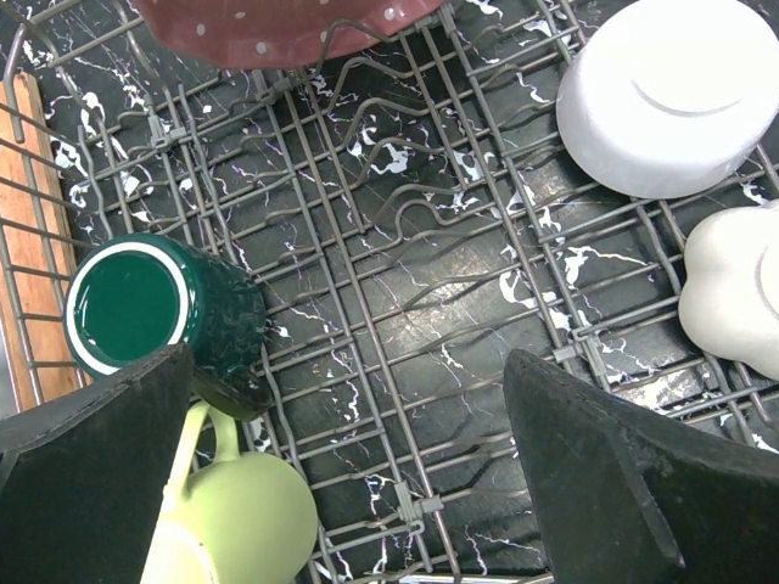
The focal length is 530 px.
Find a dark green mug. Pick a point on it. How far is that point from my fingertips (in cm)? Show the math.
Where the fingertips would meet: at (345, 360), depth ≈ 14.9 cm
Dark green mug: at (157, 295), depth ≈ 26.4 cm
Ahead = object depth - fingertip depth = 26.4 - 14.9 = 11.5 cm
Right of the fingertips ≈ -9.6 cm
Down from the fingertips ≈ -1.9 cm
Distance = sqrt(ahead^2 + right^2 + down^2) = sqrt(11.5^2 + (-9.6)^2 + (-1.9)^2) = 15.1 cm
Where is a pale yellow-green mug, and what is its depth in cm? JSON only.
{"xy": [236, 526], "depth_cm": 24.9}
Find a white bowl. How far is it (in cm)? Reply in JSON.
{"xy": [670, 91], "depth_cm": 25.4}
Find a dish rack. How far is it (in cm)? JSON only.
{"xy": [369, 173], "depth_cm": 34.8}
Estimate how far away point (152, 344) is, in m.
0.261
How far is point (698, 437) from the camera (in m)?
0.086
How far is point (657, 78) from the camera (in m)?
0.257
